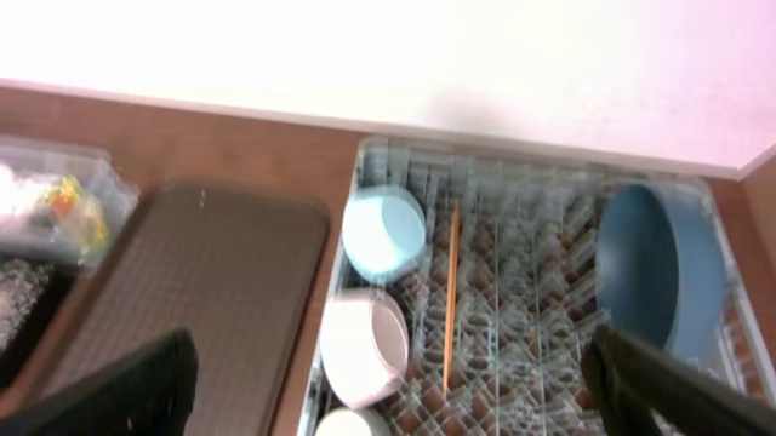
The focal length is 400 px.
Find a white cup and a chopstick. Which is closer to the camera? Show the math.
White cup: pixel (365, 338), depth ≈ 40.4 cm
Chopstick: pixel (456, 206), depth ≈ 61.5 cm
Depths: 40.4 < 61.5
Closer to the camera: white cup
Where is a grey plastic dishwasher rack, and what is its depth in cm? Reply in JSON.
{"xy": [529, 316], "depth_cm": 53.0}
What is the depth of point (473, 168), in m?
0.577
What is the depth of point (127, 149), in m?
0.687
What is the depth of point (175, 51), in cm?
63.8
